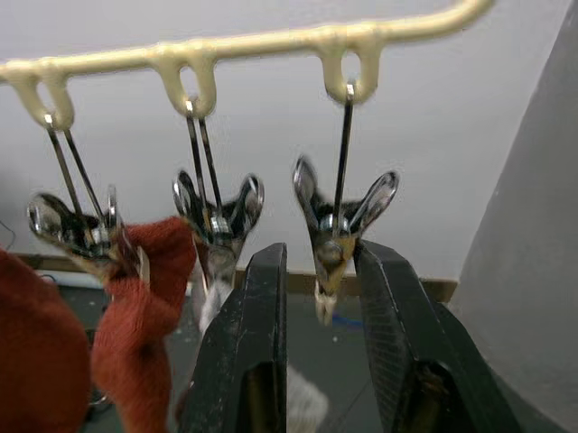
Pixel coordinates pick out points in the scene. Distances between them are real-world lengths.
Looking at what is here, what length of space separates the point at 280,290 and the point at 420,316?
0.03 m

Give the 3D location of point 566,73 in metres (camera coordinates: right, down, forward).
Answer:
(0.529, -0.270, 0.662)

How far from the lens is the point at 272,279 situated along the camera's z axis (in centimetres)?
7.8

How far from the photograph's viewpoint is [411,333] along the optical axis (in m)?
0.06

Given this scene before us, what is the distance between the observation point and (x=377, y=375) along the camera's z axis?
0.253ft

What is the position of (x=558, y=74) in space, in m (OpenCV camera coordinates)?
(0.526, -0.275, 0.678)

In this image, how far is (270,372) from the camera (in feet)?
0.20

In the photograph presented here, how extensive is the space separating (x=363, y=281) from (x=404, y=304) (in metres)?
0.02

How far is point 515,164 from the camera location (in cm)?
79.3

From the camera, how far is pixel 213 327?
2.68 inches

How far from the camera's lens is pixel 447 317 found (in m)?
0.07

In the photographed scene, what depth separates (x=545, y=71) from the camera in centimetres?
70.3

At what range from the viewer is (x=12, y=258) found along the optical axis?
0.662 ft

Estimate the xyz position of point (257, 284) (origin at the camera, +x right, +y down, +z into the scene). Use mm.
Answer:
(-7, 15, 77)
